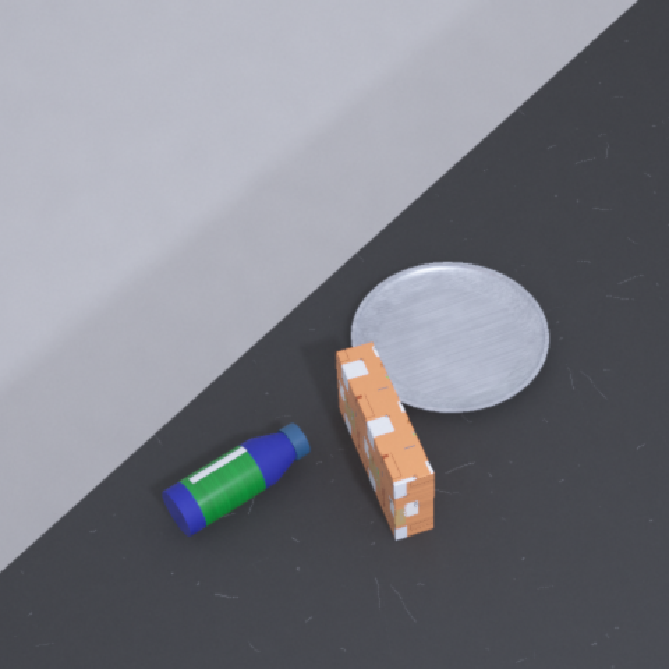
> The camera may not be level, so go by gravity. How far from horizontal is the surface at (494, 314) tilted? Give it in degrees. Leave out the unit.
0
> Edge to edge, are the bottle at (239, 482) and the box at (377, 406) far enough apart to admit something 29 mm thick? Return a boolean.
true
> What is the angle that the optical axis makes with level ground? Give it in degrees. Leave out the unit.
49
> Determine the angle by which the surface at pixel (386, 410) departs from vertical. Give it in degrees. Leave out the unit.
90
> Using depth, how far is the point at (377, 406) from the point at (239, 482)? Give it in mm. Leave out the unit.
130
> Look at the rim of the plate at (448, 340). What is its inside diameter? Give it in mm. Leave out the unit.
175
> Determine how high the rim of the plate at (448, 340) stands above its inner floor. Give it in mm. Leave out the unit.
11
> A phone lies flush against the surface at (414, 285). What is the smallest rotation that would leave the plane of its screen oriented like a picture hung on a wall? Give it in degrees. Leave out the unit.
70
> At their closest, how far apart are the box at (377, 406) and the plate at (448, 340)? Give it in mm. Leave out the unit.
4
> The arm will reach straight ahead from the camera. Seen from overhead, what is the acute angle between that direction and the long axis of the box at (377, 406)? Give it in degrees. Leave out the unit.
15
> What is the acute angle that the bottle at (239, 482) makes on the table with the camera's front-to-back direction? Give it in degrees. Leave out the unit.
57
